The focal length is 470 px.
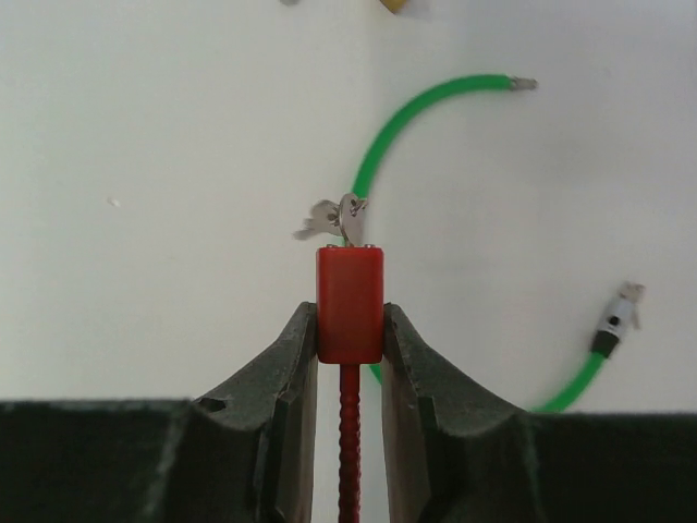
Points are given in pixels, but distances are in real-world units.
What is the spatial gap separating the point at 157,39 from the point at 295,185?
123 millimetres

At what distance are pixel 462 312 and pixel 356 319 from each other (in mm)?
263

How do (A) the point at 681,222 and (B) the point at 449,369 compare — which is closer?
(B) the point at 449,369

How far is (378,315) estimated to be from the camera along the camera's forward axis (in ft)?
0.400

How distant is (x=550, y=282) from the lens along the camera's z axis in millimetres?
410

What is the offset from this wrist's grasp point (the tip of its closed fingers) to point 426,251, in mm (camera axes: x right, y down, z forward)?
(58, -25, 209)

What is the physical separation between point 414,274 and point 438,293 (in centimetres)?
2.6

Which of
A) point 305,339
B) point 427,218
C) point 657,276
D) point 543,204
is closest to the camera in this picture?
point 305,339

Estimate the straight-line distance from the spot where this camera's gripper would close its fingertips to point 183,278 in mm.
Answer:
170

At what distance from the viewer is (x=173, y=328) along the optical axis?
0.281 m

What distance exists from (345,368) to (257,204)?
0.670 feet

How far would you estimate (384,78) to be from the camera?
14.08 inches

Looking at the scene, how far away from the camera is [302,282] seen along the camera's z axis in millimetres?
316

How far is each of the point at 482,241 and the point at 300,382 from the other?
0.319 m

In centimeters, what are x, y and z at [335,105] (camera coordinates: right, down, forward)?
(-0.9, -11.2, 33.8)

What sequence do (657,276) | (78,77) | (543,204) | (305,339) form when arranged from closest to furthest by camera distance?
1. (305,339)
2. (78,77)
3. (543,204)
4. (657,276)

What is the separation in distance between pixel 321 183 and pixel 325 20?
122 millimetres

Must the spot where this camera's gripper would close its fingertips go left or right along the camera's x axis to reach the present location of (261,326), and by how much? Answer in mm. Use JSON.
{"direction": "left", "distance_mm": 57}

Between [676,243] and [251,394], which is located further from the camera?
[676,243]

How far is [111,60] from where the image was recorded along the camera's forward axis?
280 millimetres

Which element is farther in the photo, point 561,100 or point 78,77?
point 561,100

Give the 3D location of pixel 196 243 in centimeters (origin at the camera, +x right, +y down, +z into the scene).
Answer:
(-9.3, -1.1, 29.0)

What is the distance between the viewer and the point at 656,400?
455mm

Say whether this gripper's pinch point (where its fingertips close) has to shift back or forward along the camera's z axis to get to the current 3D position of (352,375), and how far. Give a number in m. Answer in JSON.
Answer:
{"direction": "back", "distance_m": 0.025}

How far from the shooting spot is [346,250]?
0.123 metres

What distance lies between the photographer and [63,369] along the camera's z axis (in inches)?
10.09

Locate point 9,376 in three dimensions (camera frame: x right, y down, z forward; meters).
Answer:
(-0.177, 0.060, 0.246)
